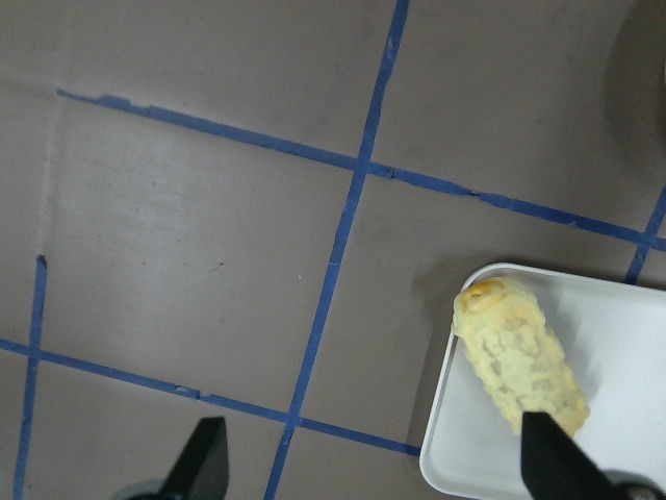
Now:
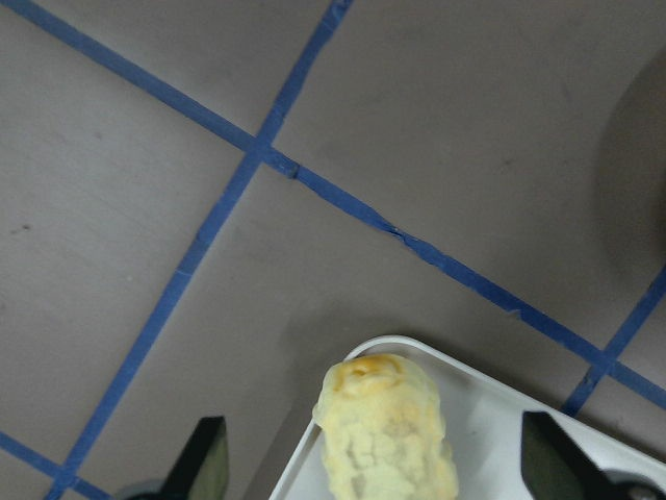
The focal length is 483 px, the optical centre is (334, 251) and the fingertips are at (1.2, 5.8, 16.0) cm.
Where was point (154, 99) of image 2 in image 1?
[282, 153]
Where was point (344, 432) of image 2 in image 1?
[478, 336]
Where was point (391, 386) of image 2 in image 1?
[501, 298]
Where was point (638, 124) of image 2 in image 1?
[628, 64]
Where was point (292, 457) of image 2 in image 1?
[444, 362]
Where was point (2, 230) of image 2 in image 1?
[208, 270]
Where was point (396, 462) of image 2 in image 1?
[518, 346]
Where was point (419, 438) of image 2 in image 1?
[529, 326]
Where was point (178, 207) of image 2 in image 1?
[318, 221]
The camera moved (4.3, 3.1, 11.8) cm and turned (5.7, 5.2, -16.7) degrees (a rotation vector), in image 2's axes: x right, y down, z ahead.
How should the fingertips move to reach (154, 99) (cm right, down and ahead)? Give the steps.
In image 1: (282, 153)
Lens distortion: small
Without the rotation = (282, 153) rotated by (-5.7, -5.2, 16.7) degrees = (262, 184)
Disparity in x = 262 - 154 = 108 px
Pixels from centre = 262 - 334 = -72 px
Depth = (focal length * move right - pixels from centre * move ahead) / disparity = (483 * 4.3 - (-72) * 11.8) / 108 = (2076.9 - (-849.6)) / 108 = 2926.5 / 108 = 27.1 cm
Right of the camera = (x - centre x) * depth / focal length = (154 - 334) * 27.1 / 483 = -10.1 cm
Down from the camera = (y - centre y) * depth / focal length = (99 - 251) * 27.1 / 483 = -8.5 cm
Offset = (right, down, depth) - fingertips = (-10.1, -8.5, 27.1) - (1.2, 5.8, 16.0) = (-11.3, -14.3, 11.1) cm
Between the fingers? no
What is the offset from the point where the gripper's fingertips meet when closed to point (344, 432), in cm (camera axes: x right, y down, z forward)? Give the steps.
In image 1: (478, 336)
Lens distortion: small
Without the rotation = (478, 336) rotated by (-5.7, -5.2, 16.7) degrees = (398, 416)
Disparity in x = 398 - 344 = 54 px
Pixels from centre = 398 - 334 = 64 px
Depth = (focal length * move right - pixels from centre * move ahead) / disparity = (483 * 4.3 - 64 * 11.8) / 54 = (2076.9 - 755.2) / 54 = 1321.7 / 54 = 24.5 cm
Right of the camera = (x - centre x) * depth / focal length = (344 - 334) * 24.5 / 483 = 0.5 cm
Down from the camera = (y - centre y) * depth / focal length = (432 - 251) * 24.5 / 483 = 9.2 cm
Offset = (right, down, depth) - fingertips = (0.5, 9.2, 24.5) - (1.2, 5.8, 16.0) = (-0.7, 3.4, 8.5) cm
Between the fingers? no
